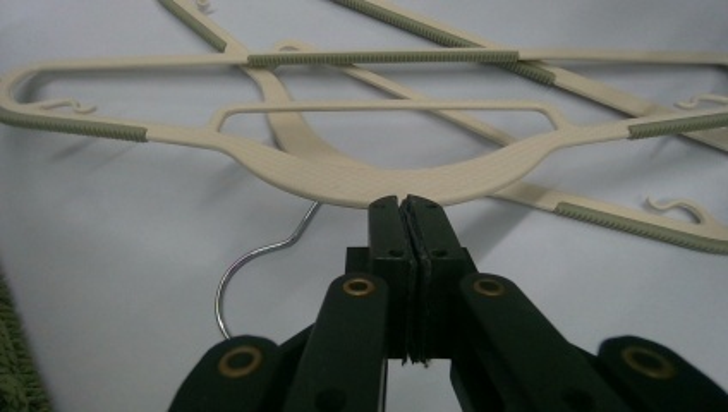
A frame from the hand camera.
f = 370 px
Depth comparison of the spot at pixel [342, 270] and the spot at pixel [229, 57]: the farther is the spot at pixel [229, 57].
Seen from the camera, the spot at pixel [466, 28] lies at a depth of 22.9 centimetres.
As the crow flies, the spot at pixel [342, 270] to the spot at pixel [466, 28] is 16.9 centimetres.
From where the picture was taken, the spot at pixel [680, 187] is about 18.0 centimetres away.
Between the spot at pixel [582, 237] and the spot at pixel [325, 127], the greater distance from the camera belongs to the spot at pixel [325, 127].
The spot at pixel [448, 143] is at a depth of 19.3 centimetres.
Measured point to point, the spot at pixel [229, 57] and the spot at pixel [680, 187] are 24.8 centimetres apart.
